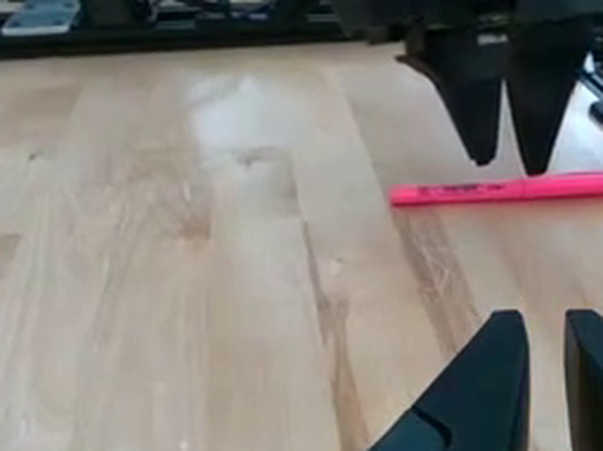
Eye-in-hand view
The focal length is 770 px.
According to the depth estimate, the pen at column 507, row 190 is 42 cm from the camera.
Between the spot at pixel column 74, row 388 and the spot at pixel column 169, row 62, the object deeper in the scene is the spot at pixel column 169, row 62.
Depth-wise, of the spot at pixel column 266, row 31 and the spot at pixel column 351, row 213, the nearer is the spot at pixel column 351, row 213.
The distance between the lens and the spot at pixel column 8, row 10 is 74 cm.
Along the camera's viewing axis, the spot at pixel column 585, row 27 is 34 cm out.
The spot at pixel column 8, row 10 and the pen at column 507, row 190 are 52 cm apart.
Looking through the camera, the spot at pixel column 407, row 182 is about 45 cm away.
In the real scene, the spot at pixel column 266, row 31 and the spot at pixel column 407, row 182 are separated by 28 cm, point to point.
